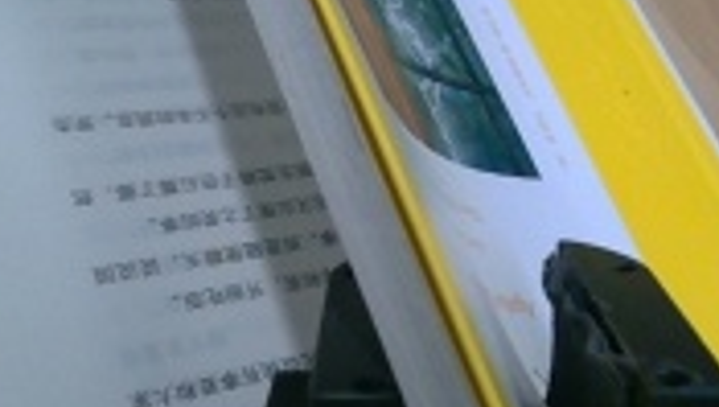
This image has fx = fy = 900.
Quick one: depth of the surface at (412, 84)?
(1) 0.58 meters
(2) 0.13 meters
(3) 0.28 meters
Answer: 2
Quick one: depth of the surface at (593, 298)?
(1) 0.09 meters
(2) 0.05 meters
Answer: 1
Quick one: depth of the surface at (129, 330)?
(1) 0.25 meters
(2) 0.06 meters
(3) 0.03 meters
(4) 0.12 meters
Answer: 4
